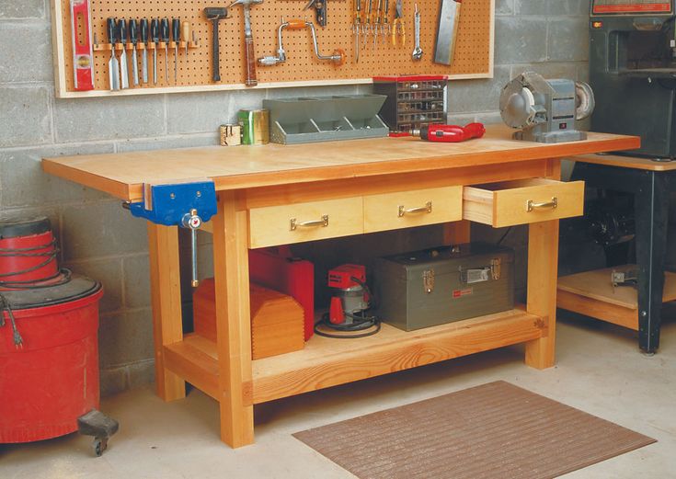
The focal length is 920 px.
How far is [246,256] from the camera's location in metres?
2.84

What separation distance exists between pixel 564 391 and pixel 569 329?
0.83m

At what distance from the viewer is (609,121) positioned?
4.12m

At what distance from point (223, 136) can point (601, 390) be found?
5.59 ft

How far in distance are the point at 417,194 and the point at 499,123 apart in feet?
4.20

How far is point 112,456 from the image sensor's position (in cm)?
293

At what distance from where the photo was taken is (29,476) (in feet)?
9.16

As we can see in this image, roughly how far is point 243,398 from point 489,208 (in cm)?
103

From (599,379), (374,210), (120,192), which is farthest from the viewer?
(599,379)

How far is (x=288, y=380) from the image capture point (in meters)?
3.02

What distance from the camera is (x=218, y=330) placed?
2.93m

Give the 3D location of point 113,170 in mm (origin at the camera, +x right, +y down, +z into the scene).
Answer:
(-679, -209, 2797)

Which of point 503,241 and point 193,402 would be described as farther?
point 503,241

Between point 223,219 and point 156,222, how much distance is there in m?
0.33

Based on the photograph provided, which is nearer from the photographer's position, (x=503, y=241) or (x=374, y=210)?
(x=374, y=210)

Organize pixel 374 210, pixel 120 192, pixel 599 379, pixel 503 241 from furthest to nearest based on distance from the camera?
pixel 503 241 > pixel 599 379 > pixel 374 210 > pixel 120 192

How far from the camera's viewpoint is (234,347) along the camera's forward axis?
2.88 metres

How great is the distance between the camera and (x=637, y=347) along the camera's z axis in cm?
396

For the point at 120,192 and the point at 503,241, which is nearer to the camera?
the point at 120,192

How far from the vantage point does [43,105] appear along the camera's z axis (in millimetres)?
3166

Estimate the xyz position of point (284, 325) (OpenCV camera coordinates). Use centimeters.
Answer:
(-18, 29, 315)

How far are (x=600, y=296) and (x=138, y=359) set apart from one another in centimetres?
197

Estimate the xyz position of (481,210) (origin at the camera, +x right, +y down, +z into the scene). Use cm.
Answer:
(49, -10, 316)
